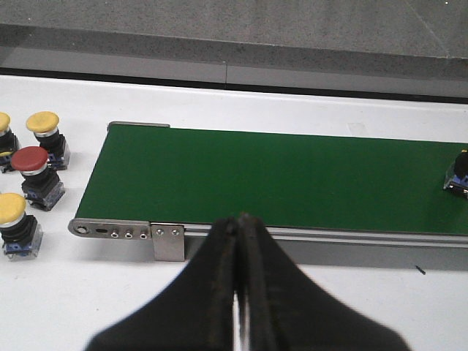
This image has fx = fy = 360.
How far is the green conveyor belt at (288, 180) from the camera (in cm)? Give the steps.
Real size ≈ 40.2 cm
Edges: (94, 170), (441, 189)
Apparent size = √((441 − 94)² + (189 − 170)²) = 348 px
Distance from the camera = focal length × real size ÷ apparent size = 360 × 40.2 ÷ 348 = 41.6 cm
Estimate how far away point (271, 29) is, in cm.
63.1
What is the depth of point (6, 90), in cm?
60.6
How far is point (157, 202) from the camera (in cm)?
38.1
